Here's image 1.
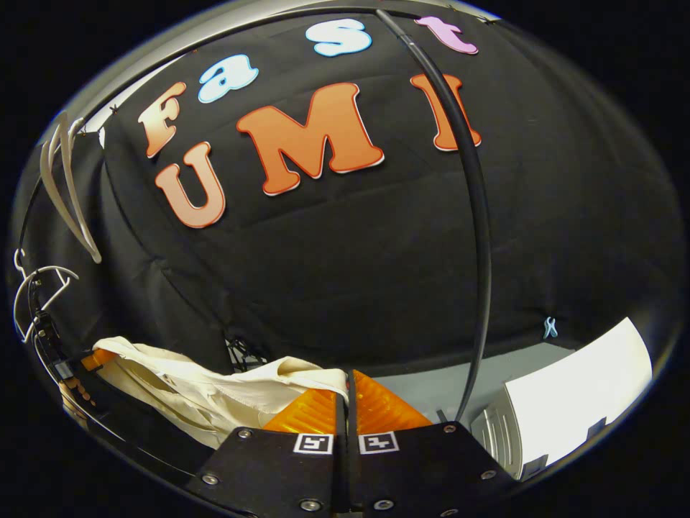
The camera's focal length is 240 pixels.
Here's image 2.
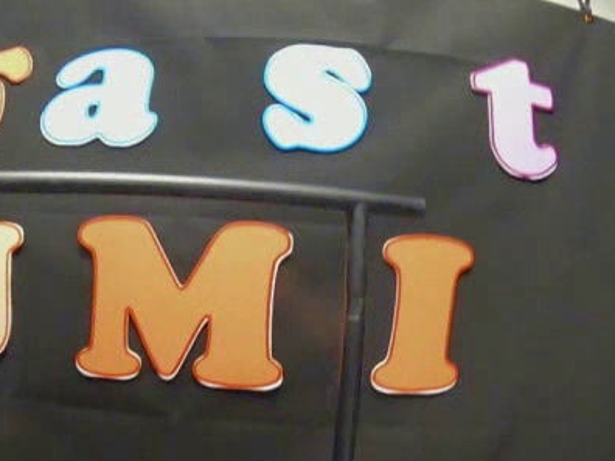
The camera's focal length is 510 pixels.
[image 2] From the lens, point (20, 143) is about 879mm away.
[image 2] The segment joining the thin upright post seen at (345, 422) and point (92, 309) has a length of 598mm.
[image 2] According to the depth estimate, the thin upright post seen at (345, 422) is 420mm from the camera.
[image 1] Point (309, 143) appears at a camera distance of 583mm.
